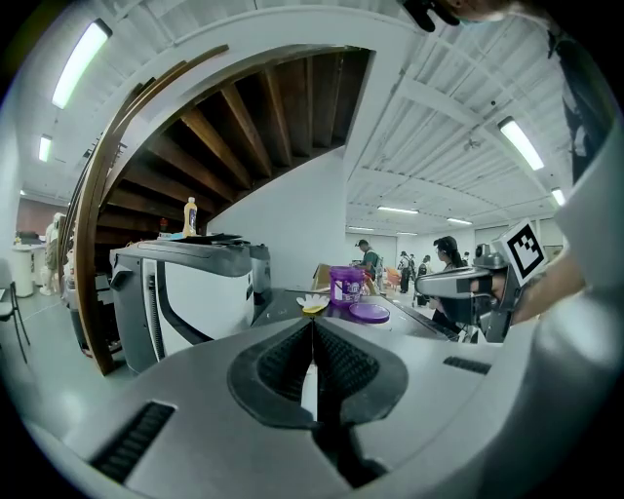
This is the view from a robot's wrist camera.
Going straight from the surface at x=374, y=170 to the surface at x=368, y=175 covers 0.22 meters.
The surface at x=424, y=220 sits 4.20 meters from the camera.
Seen from the camera, the surface at x=374, y=170 lies at a depth of 2.39 meters.
The vector from the surface at x=195, y=245 to the surface at x=424, y=220 has a length of 5.67 meters.
From the lens, the surface at x=195, y=245 is about 0.51 meters away.
